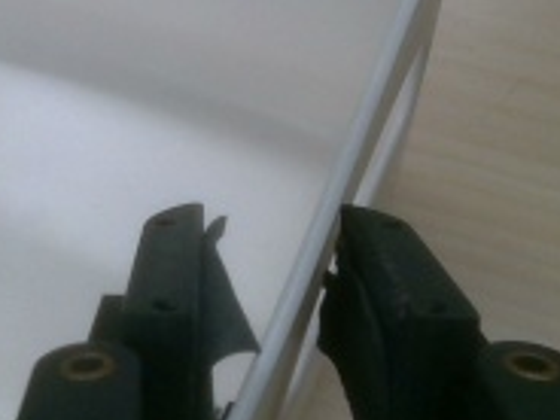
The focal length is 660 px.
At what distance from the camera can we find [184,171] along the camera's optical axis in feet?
0.816

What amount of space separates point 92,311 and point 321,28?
0.403ft

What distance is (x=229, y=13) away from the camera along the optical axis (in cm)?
23.1

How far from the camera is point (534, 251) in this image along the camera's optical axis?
0.242 m

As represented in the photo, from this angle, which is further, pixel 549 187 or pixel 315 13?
pixel 549 187

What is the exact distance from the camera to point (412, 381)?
0.074m

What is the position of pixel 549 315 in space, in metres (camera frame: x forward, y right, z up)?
(0.231, 0.089, -0.035)

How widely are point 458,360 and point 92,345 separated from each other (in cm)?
4.0

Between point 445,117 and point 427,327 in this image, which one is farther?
point 445,117

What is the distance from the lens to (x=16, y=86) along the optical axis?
26.8 centimetres

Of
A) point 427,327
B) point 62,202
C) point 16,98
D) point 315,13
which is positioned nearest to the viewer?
point 427,327

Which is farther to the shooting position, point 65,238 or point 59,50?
point 59,50

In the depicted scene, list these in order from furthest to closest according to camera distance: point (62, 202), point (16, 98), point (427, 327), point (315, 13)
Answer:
point (16, 98) → point (62, 202) → point (315, 13) → point (427, 327)

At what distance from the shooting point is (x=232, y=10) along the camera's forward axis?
0.230 m

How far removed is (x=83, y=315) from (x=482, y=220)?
14.6 cm

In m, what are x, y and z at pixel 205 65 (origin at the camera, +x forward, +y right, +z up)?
(0.248, -0.028, 0.054)

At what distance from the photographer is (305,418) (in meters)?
0.214

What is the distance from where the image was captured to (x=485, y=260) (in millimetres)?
240

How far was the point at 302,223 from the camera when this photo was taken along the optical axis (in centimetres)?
23.8

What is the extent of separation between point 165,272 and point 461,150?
0.201 meters

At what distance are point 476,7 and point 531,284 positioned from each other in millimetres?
128

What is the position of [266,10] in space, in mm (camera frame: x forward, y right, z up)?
(226, -5, 68)

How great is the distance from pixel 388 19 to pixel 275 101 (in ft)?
0.179
